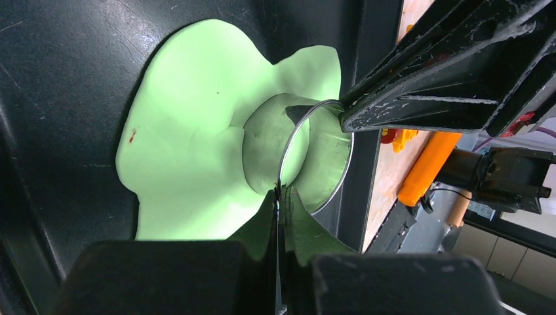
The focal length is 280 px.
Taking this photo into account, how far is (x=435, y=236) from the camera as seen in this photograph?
71.4cm

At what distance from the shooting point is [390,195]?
385 mm

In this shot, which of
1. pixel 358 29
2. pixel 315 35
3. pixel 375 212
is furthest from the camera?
pixel 375 212

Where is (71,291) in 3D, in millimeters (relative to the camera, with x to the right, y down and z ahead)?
(-23, 15, 31)

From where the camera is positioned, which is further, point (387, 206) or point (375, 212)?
point (387, 206)

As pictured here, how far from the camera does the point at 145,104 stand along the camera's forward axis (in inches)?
4.51

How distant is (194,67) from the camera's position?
0.125 metres

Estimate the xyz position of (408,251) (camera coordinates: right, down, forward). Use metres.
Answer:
(0.239, 0.178, 0.536)

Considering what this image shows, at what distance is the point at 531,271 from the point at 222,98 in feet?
16.111

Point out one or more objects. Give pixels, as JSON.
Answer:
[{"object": "ring", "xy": [284, 153]}]

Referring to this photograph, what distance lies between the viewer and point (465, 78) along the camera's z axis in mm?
145

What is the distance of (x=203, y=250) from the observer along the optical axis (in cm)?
3.4

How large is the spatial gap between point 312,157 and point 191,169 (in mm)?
93

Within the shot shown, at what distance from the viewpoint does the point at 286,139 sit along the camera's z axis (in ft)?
0.465

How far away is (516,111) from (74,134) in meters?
0.195

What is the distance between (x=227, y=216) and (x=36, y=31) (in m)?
0.117

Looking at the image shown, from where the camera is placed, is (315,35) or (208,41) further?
(315,35)

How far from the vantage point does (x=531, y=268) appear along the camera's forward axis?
3561mm
